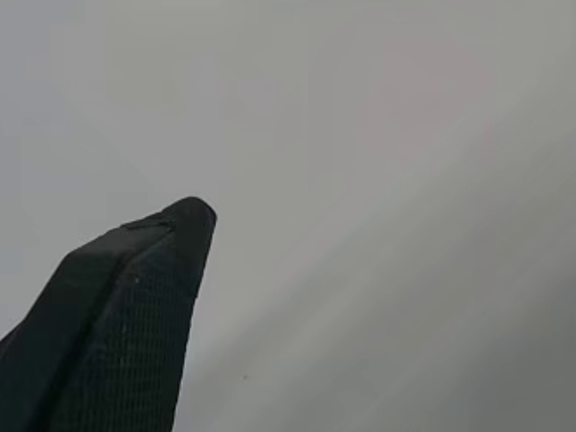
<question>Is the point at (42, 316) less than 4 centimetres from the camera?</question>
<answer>No</answer>
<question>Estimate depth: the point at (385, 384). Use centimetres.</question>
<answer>Approx. 19.6 centimetres</answer>
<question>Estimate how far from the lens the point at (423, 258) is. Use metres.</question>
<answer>Approx. 0.208 metres</answer>
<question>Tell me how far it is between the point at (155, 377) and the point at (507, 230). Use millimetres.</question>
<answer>Approx. 146 millimetres</answer>
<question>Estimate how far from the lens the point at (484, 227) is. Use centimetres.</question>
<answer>Approx. 20.6 centimetres</answer>
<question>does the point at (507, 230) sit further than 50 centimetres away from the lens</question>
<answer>No</answer>
